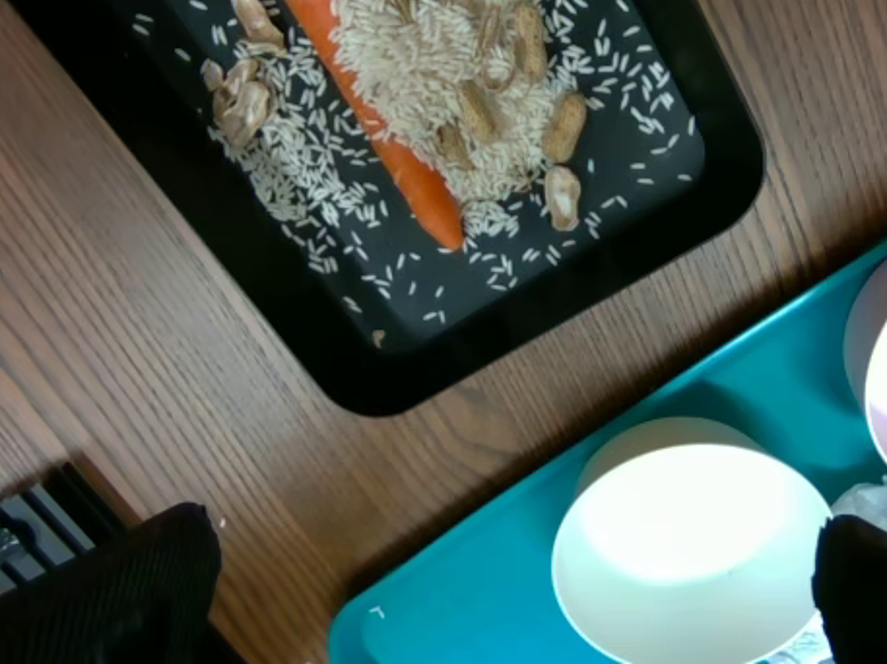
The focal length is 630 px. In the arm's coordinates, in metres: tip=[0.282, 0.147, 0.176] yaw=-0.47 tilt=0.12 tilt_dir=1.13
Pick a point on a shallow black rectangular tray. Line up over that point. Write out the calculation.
Shallow black rectangular tray: pixel (78, 0)
Where the gripper would land: (518, 253)
Error right in the picture ~ -0.165 m
Error up in the picture ~ 0.096 m
Picture right, in the arm's axes = (cos(yaw), sin(yaw)) = (cos(-0.47), sin(-0.47)) = (0.892, -0.453)
Picture up, in the arm's axes = (-sin(yaw), cos(yaw)) = (0.453, 0.892)
Move = error right * picture right + error up * picture up = -0.165 * (0.892, -0.453) + 0.096 * (0.453, 0.892) = (-0.104, 0.160) m
Target = tip + move = (0.282, 0.147) + (-0.104, 0.160) = (0.178, 0.307) m
Distance to move = sqrt((-0.104)**2 + 0.160**2) = 0.191 m
Lined up to begin with (within 0.02 m)? 0.191 >= 0.02, so no
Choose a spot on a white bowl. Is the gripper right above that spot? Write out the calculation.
White bowl: pixel (686, 540)
Where the gripper would land: (518, 253)
Error right in the picture ~ 0.084 m
Error up in the picture ~ -0.141 m
Picture right, in the arm's axes = (cos(yaw), sin(yaw)) = (cos(-0.47), sin(-0.47)) = (0.892, -0.453)
Picture up, in the arm's axes = (-sin(yaw), cos(yaw)) = (0.453, 0.892)
Move = error right * picture right + error up * picture up = 0.084 * (0.892, -0.453) + (-0.141) * (0.453, 0.892) = (0.011, -0.164) m
Target = tip + move = (0.282, 0.147) + (0.011, -0.164) = (0.293, -0.017) m
Distance to move = sqrt(0.011**2 + (-0.164)**2) = 0.164 m
Lined up (within 0.02 m)? 0.164 >= 0.02, so no
